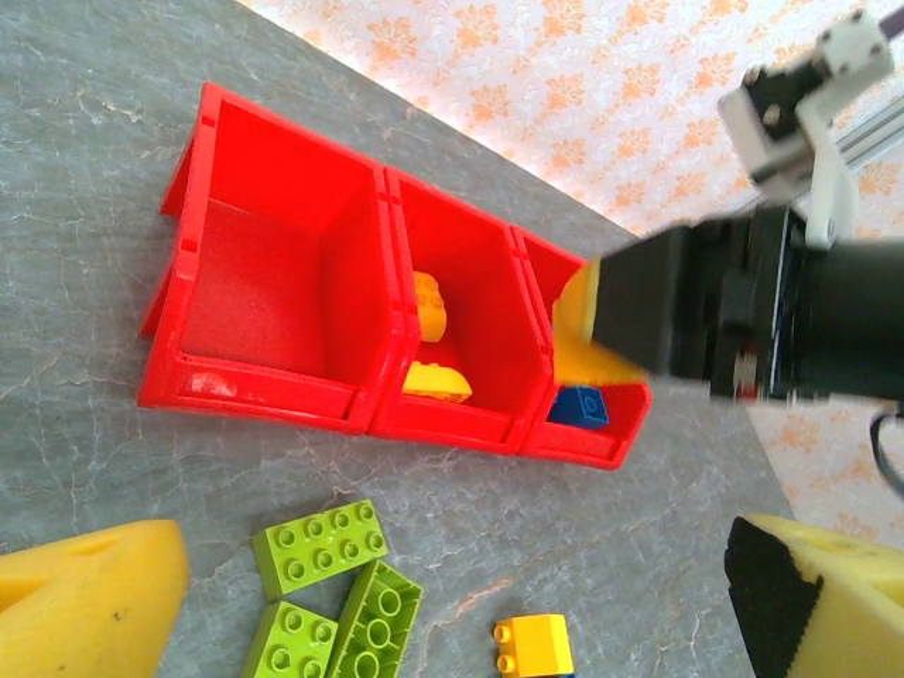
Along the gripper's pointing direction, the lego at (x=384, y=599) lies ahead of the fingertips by 0.134 metres.
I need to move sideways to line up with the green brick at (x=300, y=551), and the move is 0.075 metres to the left.
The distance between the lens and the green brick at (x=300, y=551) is 0.273 metres.
